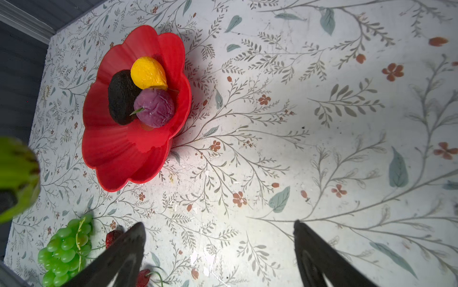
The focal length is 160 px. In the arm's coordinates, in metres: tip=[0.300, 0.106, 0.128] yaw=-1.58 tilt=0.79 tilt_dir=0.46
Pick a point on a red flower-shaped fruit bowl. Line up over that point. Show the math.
Red flower-shaped fruit bowl: pixel (126, 151)
Going straight down, the gripper lands at: (259, 203)
Error right in the image ≈ -0.241 m
Error up in the image ≈ 0.075 m
Image right, in the arm's axes = (cos(yaw), sin(yaw)) = (cos(-1.58), sin(-1.58)) = (-0.009, -1.000)
Image up, in the arm's axes = (-sin(yaw), cos(yaw)) = (1.000, -0.009)
Move = error right × image right + error up × image up = -0.241 × (-0.009, -1.000) + 0.075 × (1.000, -0.009) = (0.077, 0.240) m
Goal = tip + move = (0.300, 0.106) + (0.077, 0.240) = (0.377, 0.346) m
Distance to move = √(0.077² + 0.240²) = 0.252 m
Lined up before moving (within 0.02 m)? 0.252 ≥ 0.02, so no
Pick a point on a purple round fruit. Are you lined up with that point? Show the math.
Purple round fruit: pixel (153, 99)
Going straight down, the gripper lands at: (259, 203)
Error right in the image ≈ -0.131 m
Error up in the image ≈ 0.132 m
Image right, in the arm's axes = (cos(yaw), sin(yaw)) = (cos(-1.58), sin(-1.58)) = (-0.009, -1.000)
Image up, in the arm's axes = (-sin(yaw), cos(yaw)) = (1.000, -0.009)
Move = error right × image right + error up × image up = -0.131 × (-0.009, -1.000) + 0.132 × (1.000, -0.009) = (0.133, 0.130) m
Goal = tip + move = (0.300, 0.106) + (0.133, 0.130) = (0.433, 0.236) m
Distance to move = √(0.133² + 0.130²) = 0.186 m
Lined up (within 0.02 m)? 0.186 ≥ 0.02, so no
